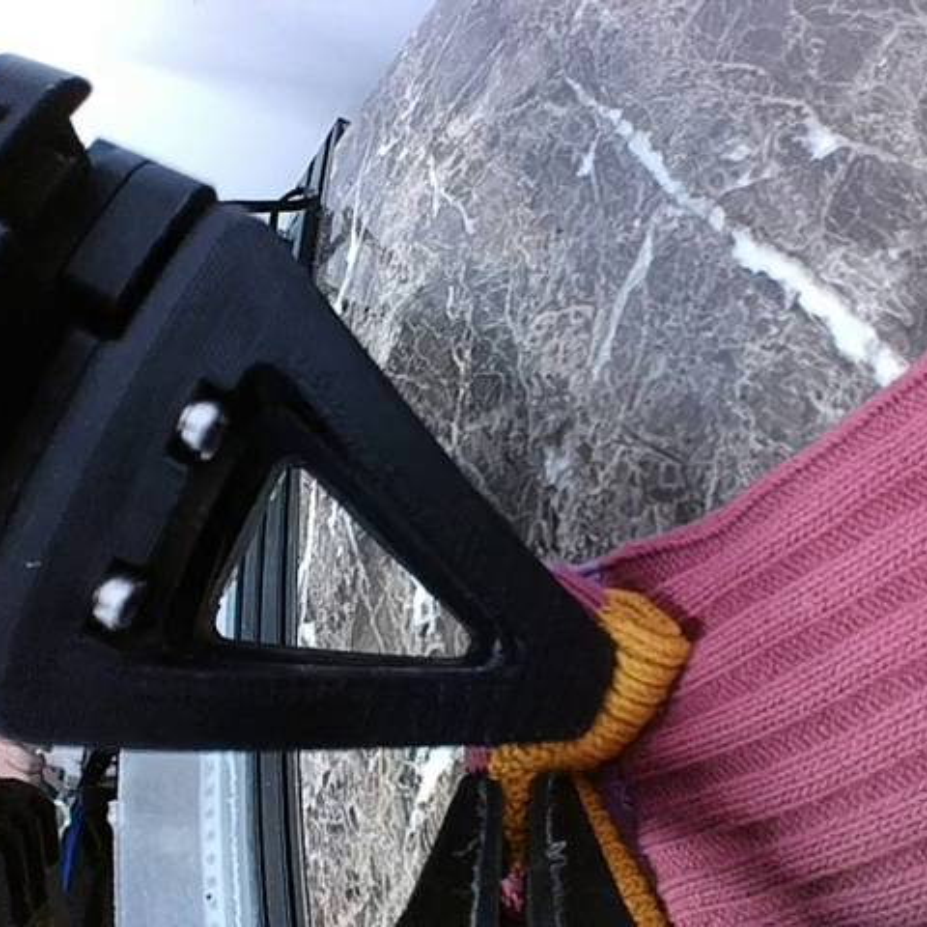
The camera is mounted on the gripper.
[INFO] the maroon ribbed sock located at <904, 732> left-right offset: Right: 4 centimeters
